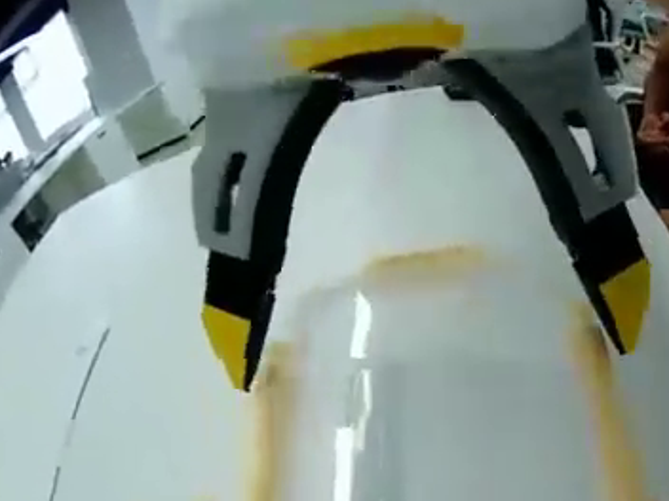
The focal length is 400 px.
[INFO] the spot at pixel (x=498, y=363) observed depth (centimeters): 22.0
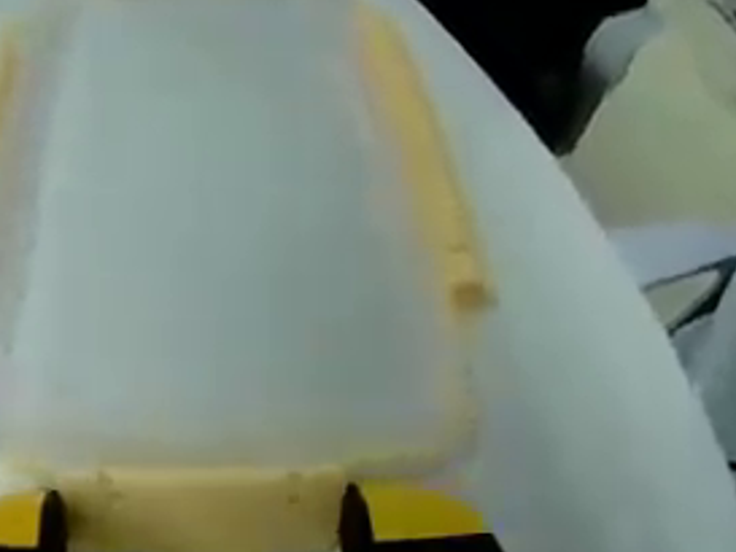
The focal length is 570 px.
[INFO] the spot at pixel (x=168, y=28) observed depth (centimeters): 19.4
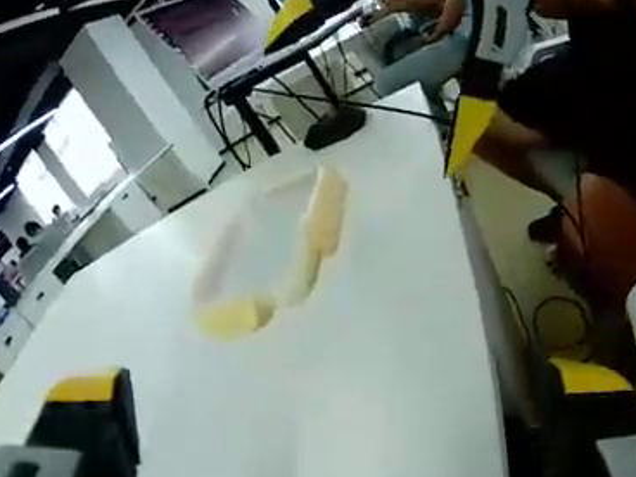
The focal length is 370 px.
[INFO] the spot at pixel (x=253, y=253) observed depth (centimeters): 37.1
